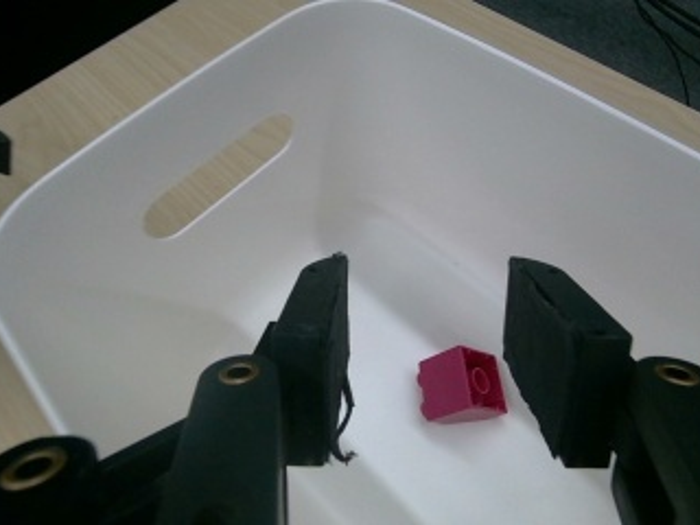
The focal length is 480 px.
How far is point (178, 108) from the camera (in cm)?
18.0
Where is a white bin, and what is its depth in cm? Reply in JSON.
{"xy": [624, 187], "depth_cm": 17.6}
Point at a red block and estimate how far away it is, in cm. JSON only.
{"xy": [460, 386], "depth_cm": 23.1}
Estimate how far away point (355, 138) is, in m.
0.256
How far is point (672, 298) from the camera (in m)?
0.192
